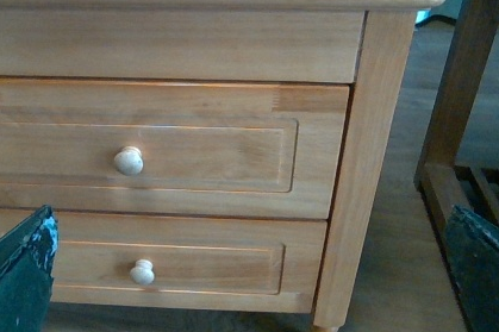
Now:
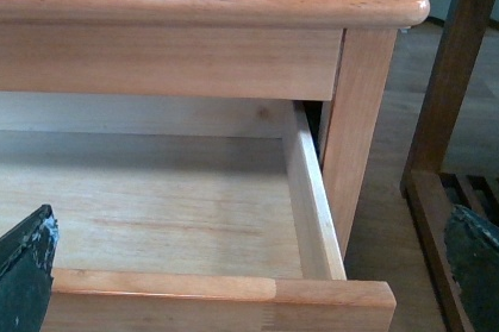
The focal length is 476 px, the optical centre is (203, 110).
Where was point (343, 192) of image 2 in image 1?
[363, 174]
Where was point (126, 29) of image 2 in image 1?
[155, 13]
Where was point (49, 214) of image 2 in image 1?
on the gripper
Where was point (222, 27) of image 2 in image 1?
[247, 11]
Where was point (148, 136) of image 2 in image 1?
hidden
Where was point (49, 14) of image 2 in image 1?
out of view
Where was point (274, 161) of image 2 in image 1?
hidden
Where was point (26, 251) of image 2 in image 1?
on the gripper
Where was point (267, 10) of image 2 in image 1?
out of view
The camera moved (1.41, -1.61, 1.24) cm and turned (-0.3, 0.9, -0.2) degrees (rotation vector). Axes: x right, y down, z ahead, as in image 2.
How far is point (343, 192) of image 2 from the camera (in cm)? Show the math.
Same point in image 1: (363, 174)
Lens distortion: small
Corrected for the turn = (363, 174) rotated by (0.3, -0.9, 0.2) degrees = (354, 172)
Disparity in y = 172 - 192 = -20 px
Pixels from centre = 172 - 110 = 62 px
Depth = (focal length · move down - pixels from centre · move ahead) / disparity = (476 · (-1.61) - 62 · 1.24) / (-20) = (-766.36 - 76.88) / (-20) = -843.24 / (-20) = 42.2 cm
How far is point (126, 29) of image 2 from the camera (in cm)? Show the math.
Same point in image 1: (155, 13)
Lens distortion: small
Corrected for the turn = (155, 13) rotated by (0.3, -0.9, 0.2) degrees = (148, 10)
Disparity in x = 148 - 126 = 22 px
Pixels from centre = 148 - 203 = -55 px
Depth = (focal length · move right - pixels from centre · move ahead) / disparity = (476 · 1.41 - (-55) · 1.24) / 22 = (671.16 - (-68.2)) / 22 = 739.36 / 22 = 33.6 cm
